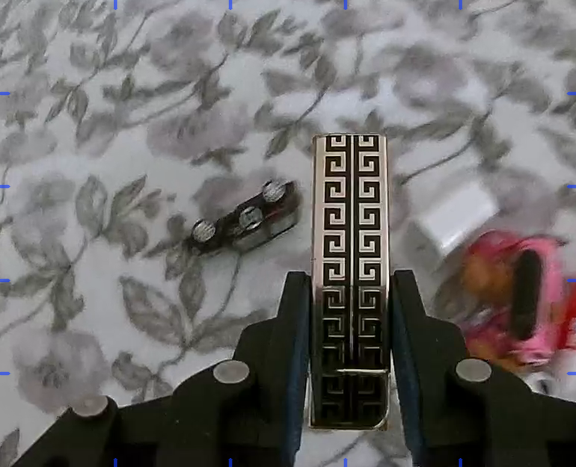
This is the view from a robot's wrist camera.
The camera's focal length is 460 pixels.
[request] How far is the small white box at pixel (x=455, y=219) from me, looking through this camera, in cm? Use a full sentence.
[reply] Seen from the camera, the small white box at pixel (x=455, y=219) lies at a depth of 22.2 centimetres.
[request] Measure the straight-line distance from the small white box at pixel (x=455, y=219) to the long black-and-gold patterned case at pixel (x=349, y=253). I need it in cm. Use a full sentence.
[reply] The actual distance between the small white box at pixel (x=455, y=219) and the long black-and-gold patterned case at pixel (x=349, y=253) is close to 13.5 centimetres.
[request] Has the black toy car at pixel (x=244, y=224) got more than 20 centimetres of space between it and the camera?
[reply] yes
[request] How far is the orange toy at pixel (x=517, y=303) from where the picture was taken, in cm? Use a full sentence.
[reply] Seen from the camera, the orange toy at pixel (x=517, y=303) lies at a depth of 19.8 centimetres.
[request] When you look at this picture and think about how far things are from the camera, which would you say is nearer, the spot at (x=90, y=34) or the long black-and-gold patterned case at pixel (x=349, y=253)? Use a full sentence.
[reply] In the comparison between the spot at (x=90, y=34) and the long black-and-gold patterned case at pixel (x=349, y=253), the closer to the camera is the long black-and-gold patterned case at pixel (x=349, y=253).
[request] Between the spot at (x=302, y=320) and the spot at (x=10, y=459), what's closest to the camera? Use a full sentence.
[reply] When the spot at (x=302, y=320) and the spot at (x=10, y=459) are compared by distance to the camera, the closer is the spot at (x=302, y=320).
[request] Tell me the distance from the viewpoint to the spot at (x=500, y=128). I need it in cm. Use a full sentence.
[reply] The range from the camera to the spot at (x=500, y=128) is 28.5 centimetres.
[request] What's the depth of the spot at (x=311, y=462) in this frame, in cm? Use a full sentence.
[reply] The estimated depth of the spot at (x=311, y=462) from the camera is 21.8 centimetres.
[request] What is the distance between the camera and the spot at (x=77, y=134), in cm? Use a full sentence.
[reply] The depth of the spot at (x=77, y=134) is 33.6 centimetres.
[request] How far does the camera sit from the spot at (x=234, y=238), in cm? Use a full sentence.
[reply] Along the camera's viewing axis, the spot at (x=234, y=238) is 25.1 centimetres out.
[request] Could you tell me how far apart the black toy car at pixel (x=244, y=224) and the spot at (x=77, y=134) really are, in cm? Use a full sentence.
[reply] A straight line from the black toy car at pixel (x=244, y=224) to the spot at (x=77, y=134) would be 18.4 centimetres long.
